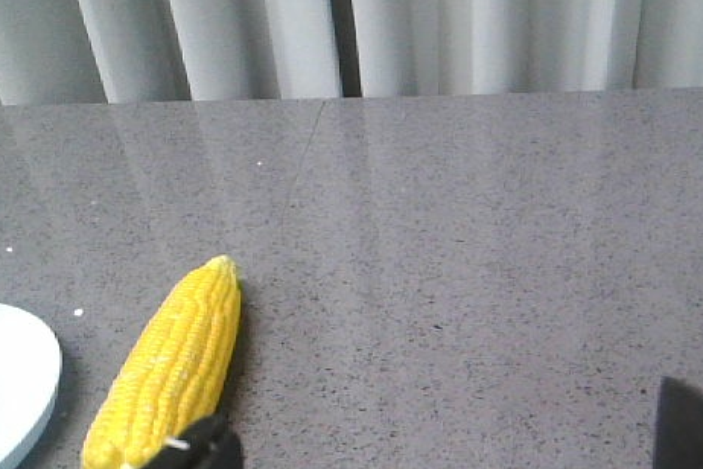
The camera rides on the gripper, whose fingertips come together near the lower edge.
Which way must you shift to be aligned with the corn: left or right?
Left

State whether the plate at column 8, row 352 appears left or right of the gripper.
Left

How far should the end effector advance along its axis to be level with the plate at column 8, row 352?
Approx. 11.6 inches

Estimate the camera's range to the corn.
Approx. 14.1 inches

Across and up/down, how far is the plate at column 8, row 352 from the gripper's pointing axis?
Left 10.1 inches, then down 5.3 inches

